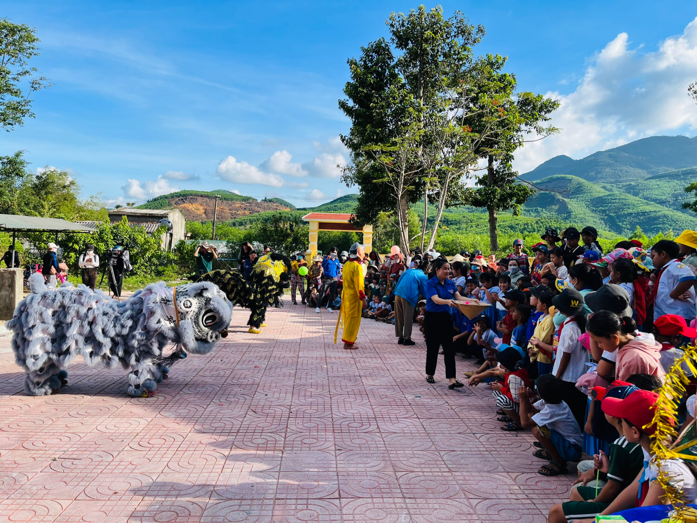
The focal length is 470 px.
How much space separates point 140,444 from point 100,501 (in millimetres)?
963

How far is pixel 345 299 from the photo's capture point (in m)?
8.80

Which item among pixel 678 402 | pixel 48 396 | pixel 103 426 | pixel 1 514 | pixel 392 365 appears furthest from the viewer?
pixel 392 365

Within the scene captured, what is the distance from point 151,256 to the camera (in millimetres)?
20641

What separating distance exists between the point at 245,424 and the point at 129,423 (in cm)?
115

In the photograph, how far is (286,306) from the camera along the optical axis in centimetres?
1555

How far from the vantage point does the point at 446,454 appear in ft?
13.5

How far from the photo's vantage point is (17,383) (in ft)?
19.5

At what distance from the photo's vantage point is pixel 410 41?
19359 mm

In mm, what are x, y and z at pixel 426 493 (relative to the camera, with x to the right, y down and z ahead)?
(573, 1696, 3461)

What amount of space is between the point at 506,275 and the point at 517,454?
3.31 metres

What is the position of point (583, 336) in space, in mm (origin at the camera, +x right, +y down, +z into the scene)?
(2040, 648, 4102)

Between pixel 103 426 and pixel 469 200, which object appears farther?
pixel 469 200

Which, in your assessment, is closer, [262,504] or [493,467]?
[262,504]

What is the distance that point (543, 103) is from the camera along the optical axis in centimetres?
1881

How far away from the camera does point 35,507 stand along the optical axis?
3158mm

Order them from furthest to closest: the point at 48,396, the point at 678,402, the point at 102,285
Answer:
1. the point at 102,285
2. the point at 48,396
3. the point at 678,402

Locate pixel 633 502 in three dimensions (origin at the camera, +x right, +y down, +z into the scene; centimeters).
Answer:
(139, 118, 231)

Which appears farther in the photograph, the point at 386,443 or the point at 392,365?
the point at 392,365

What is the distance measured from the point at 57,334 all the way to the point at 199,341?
1545mm

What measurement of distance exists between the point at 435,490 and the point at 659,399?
2161 mm

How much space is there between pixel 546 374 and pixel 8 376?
6.59m

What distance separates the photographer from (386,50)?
20078 millimetres
